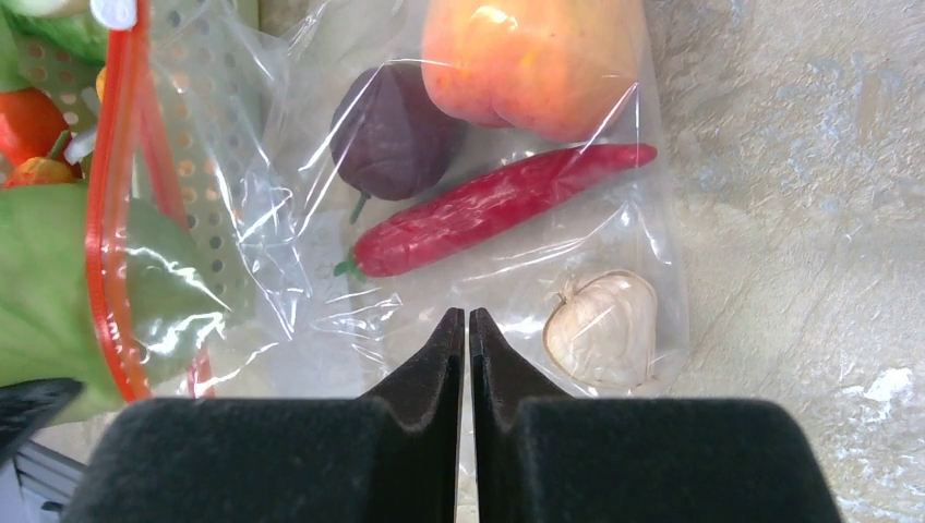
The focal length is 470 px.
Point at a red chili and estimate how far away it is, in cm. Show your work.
Position in the image: (447, 223)
Endpoints: (480, 177), (503, 230)
Size in pixels = √((503 − 480)² + (230 − 177)²) = 58 px
Real size ≈ 2.4 cm
Distance from the camera = focal length × real size ÷ size in pixels = 470 × 2.4 ÷ 58 = 19.4 cm
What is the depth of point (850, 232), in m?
0.17
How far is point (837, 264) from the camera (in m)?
0.17
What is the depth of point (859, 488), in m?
0.18
